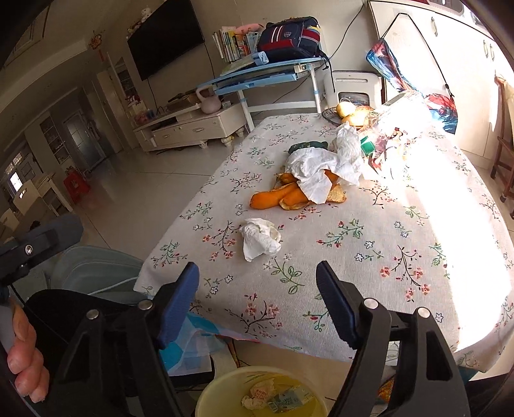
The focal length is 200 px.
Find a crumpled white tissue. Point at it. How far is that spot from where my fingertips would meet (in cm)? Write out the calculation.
Where the fingertips would meet: pixel (258, 269), depth ~ 12.9 cm
Crumpled white tissue: pixel (260, 239), depth ~ 18.6 cm
Forward = object depth - fingertip depth = 18.6 - 12.9 = 5.7 cm
Right of the fingertips ~ 0.2 cm
Down from the fingertips ~ -1.4 cm
Straight-line distance = sqrt(forward**2 + right**2 + down**2) = sqrt(5.7**2 + 0.2**2 + (-1.4)**2) = 5.9 cm
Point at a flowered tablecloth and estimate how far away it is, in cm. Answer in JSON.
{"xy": [385, 240], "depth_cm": 16.7}
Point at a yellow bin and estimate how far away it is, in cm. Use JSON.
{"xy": [224, 382], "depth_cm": 24.6}
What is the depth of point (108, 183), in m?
2.17
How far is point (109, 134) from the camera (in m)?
3.17
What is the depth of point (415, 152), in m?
0.25
